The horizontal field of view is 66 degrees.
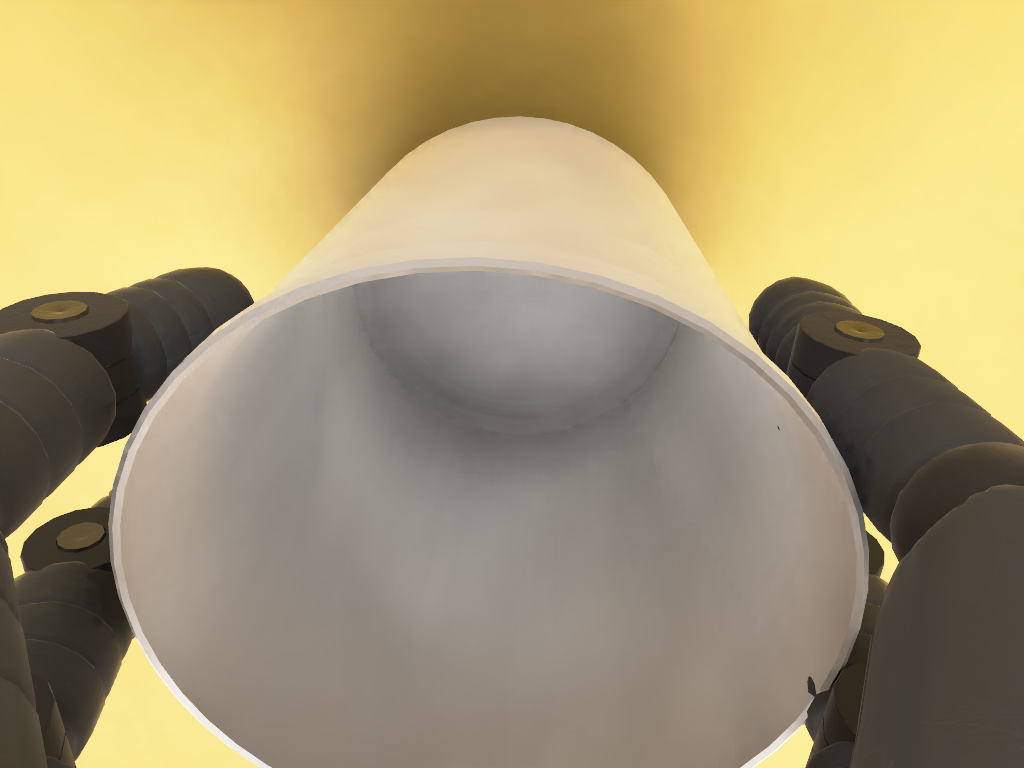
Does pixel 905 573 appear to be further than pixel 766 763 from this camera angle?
No

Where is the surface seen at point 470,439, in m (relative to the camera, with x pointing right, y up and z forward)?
(-0.011, -0.015, 0.212)

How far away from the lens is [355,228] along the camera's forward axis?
11.0cm

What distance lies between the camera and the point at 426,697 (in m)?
0.141

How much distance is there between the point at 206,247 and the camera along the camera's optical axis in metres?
0.210

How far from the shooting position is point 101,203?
203mm

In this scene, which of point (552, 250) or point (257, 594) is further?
point (257, 594)

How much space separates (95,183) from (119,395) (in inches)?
4.89

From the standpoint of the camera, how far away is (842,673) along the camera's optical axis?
102 millimetres

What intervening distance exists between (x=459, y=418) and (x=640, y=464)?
0.184ft

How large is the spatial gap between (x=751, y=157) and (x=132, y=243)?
16.6 centimetres

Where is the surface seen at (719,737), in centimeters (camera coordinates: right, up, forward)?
(3.2, -5.4, 11.9)

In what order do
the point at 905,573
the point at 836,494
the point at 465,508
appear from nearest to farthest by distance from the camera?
the point at 905,573 < the point at 836,494 < the point at 465,508

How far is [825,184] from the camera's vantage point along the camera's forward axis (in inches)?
8.35

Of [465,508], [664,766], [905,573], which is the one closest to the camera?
[905,573]

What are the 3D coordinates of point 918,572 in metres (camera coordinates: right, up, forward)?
(0.035, -0.016, 0.068)

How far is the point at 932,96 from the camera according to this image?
20.3 cm

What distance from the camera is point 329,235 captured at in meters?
0.122

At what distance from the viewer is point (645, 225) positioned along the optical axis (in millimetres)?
116

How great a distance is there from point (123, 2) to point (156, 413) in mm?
140

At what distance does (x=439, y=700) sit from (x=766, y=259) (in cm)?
14.9

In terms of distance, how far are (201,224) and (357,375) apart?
2.40 inches

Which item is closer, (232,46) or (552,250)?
(552,250)
